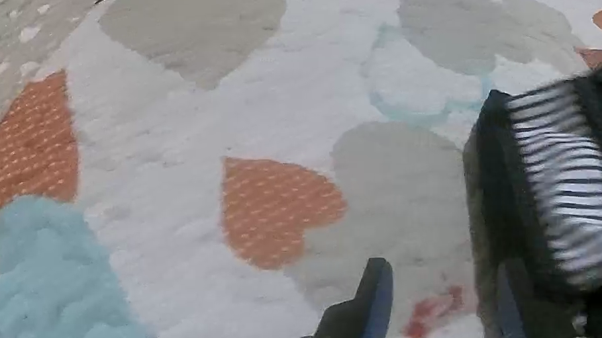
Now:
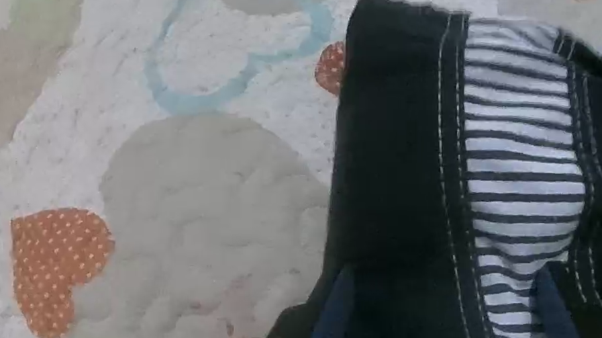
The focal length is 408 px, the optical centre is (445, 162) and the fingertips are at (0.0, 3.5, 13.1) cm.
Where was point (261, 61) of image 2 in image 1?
[455, 105]
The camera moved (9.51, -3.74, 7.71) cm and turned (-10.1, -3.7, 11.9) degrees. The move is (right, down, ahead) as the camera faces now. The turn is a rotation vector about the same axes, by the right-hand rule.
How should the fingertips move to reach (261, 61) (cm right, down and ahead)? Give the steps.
Match in image 1: (455, 105)
Lens distortion: too large to triangulate
Depth by eye ~ 17.0 cm
Right of the camera ~ -8.4 cm
Down from the camera ~ -4.7 cm
From the fingertips = (right, down, depth) - fingertips = (-8.4, -4.7, 17.0) - (0.0, 3.5, 13.1) = (-8.4, -8.2, 3.9) cm
Would closing now pinch that exact spot? no
